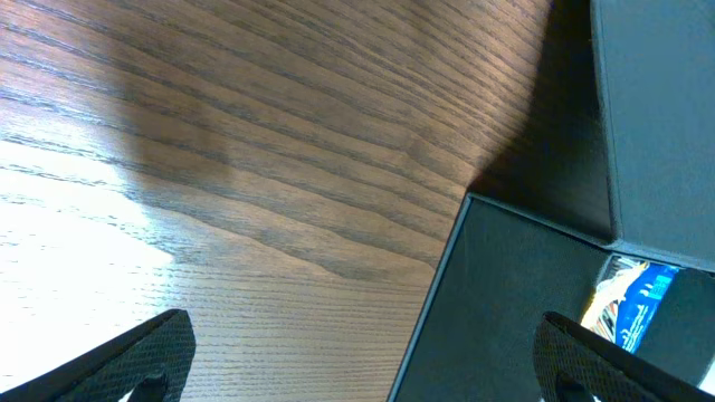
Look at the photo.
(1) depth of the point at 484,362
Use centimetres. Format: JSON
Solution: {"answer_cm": 18.1}
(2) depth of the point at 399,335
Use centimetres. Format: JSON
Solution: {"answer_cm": 22.1}
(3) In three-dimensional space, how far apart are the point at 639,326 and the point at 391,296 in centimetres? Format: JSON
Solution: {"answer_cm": 18.9}
